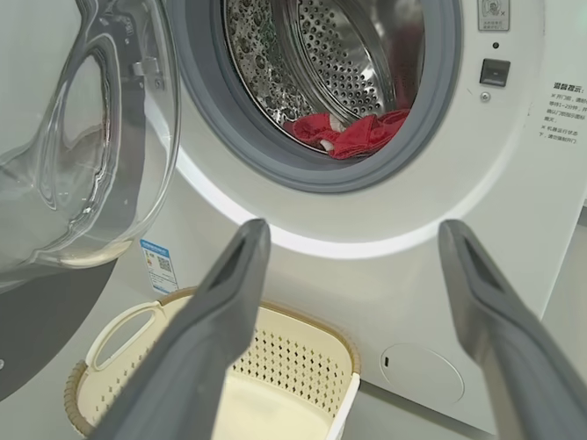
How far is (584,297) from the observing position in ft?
2.379

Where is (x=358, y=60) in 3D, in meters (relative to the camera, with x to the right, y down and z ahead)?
(0.114, -0.276, 0.726)

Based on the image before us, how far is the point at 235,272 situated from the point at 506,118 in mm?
320

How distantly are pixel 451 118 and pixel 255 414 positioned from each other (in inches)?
17.12

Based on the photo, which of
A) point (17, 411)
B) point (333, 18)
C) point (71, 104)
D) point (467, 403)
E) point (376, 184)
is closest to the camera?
point (71, 104)

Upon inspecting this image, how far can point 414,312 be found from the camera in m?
0.466

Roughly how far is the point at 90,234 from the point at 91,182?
0.108 feet

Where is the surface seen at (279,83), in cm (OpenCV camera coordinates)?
(-2.3, -23.2, 73.1)

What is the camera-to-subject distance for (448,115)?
35.6 centimetres

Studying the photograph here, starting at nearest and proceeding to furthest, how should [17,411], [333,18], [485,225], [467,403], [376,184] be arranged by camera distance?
1. [485,225]
2. [376,184]
3. [467,403]
4. [17,411]
5. [333,18]

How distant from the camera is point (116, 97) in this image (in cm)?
30.5

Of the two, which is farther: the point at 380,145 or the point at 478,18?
the point at 380,145

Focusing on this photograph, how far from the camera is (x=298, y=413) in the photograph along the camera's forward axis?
56.4 centimetres

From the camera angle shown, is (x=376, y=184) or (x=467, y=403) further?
(x=467, y=403)

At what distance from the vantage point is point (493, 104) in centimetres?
33.1

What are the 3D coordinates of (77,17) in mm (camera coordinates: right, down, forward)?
(-132, -125, 269)

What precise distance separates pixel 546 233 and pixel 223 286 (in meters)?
0.347

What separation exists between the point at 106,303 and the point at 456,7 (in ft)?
2.244

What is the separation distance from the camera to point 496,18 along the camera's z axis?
300mm

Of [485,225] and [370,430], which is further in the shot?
[370,430]

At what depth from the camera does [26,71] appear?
0.810 ft

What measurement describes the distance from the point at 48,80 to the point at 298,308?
0.391 meters

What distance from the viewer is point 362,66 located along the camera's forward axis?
0.729 metres
